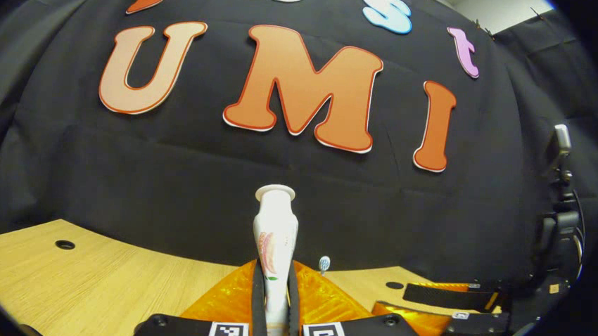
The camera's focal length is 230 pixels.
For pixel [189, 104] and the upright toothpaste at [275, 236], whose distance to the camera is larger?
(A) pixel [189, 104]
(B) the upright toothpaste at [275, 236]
(A)
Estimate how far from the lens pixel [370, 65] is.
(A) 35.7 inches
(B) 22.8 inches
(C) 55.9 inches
(B)
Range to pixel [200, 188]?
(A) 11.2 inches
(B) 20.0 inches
(B)
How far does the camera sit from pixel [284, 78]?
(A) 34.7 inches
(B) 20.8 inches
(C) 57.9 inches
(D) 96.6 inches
(B)
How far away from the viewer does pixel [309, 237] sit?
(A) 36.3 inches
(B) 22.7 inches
(B)
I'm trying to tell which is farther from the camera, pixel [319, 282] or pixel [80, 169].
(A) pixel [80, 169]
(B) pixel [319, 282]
(A)
